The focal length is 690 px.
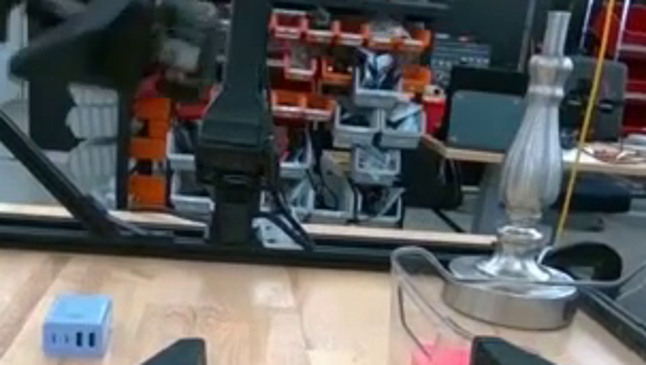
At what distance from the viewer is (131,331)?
0.552 meters

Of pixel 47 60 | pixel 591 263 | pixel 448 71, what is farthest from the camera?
pixel 448 71

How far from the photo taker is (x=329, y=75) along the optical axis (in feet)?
7.695

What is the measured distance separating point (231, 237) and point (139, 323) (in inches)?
7.88

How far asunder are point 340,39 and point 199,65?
197.3 cm

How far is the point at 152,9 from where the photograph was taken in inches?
14.22

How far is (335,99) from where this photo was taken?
2378 millimetres

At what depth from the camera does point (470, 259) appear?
0.742 m

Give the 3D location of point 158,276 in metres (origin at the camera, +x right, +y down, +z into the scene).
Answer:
(-0.166, 0.095, 0.680)

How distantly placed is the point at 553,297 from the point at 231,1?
0.432 m

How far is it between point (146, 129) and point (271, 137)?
213.9 cm

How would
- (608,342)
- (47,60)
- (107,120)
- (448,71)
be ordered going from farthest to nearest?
(107,120) → (448,71) → (608,342) → (47,60)

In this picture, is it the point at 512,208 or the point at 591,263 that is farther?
the point at 591,263

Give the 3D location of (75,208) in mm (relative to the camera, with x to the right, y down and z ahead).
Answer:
(-267, 27, 724)

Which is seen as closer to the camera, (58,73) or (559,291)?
(58,73)

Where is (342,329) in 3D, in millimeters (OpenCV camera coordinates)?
(16, 131, 608)

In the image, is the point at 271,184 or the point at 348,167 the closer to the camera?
the point at 271,184

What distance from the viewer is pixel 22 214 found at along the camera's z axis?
2.534ft

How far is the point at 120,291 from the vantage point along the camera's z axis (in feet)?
2.069

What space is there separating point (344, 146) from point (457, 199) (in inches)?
29.63

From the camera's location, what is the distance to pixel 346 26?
234.0 cm

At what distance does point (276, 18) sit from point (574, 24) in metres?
1.721

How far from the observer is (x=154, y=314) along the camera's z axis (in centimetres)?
59.1
